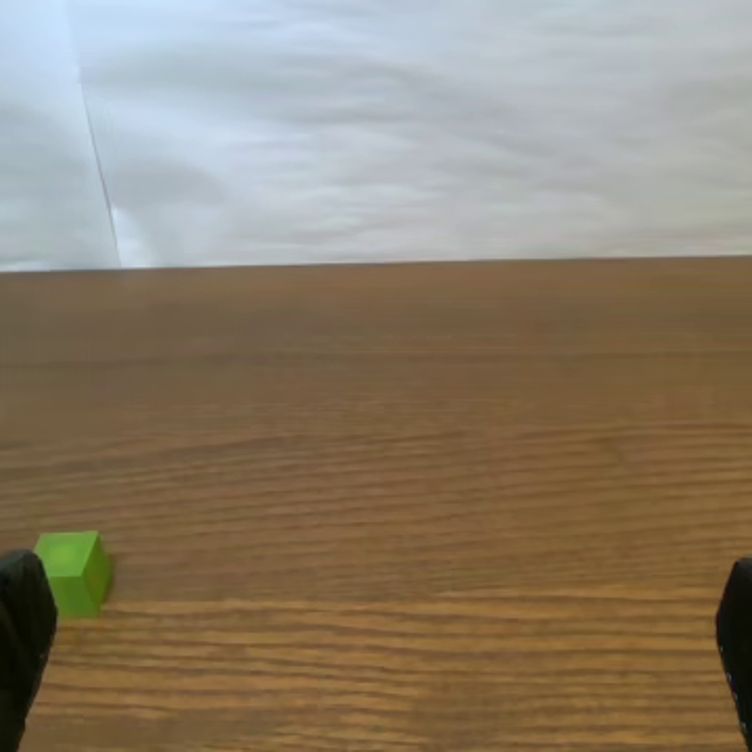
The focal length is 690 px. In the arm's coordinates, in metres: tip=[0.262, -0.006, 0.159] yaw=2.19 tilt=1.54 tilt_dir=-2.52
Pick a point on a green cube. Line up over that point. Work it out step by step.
Green cube: pixel (72, 552)
Spot straight below the gripper: below the image
Offset right in the image ~ -0.145 m
Offset up in the image ~ 0.150 m
Image right, in the arm's axes = (cos(yaw), sin(yaw)) = (cos(2.19), sin(2.19)) = (-0.580, 0.814)
Image up, in the arm's axes = (-sin(yaw), cos(yaw)) = (-0.814, -0.580)
Move = offset right * image right + offset up * image up = -0.145 * (-0.580, 0.814) + 0.150 * (-0.814, -0.580) = (-0.038, -0.205) m
New position = tip + move = (0.262, -0.006) + (-0.038, -0.205) = (0.224, -0.211) m
Distance to move = sqrt((-0.038)**2 + (-0.205)**2) = 0.208 m
Lined up before moving (within 0.02 m)? 0.208 >= 0.02, so no
